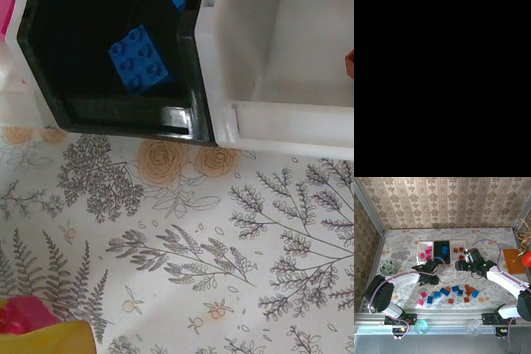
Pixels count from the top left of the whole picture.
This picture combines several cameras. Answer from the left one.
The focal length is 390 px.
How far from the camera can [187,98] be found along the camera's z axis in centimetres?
21.9

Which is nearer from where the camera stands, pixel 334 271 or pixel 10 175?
pixel 334 271

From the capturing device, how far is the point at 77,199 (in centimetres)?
30.4

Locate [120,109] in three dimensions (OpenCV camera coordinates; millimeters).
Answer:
(-34, -41, 247)

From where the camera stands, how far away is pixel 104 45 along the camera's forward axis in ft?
0.969

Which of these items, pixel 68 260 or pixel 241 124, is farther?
pixel 68 260

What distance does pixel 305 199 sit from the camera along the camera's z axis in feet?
0.726

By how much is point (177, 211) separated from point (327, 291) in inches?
4.23

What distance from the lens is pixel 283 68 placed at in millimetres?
242

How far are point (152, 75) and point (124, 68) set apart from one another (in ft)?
0.078

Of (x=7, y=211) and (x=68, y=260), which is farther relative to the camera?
(x=7, y=211)

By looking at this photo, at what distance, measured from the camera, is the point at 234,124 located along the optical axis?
8.18 inches

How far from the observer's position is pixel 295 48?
0.241 metres

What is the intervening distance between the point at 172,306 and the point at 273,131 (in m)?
0.129

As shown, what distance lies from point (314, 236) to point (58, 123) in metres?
0.187

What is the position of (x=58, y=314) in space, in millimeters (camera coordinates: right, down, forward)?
(-85, 100, 289)

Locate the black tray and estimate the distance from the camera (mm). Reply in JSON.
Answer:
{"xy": [110, 113], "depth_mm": 254}

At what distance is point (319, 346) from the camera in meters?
0.200
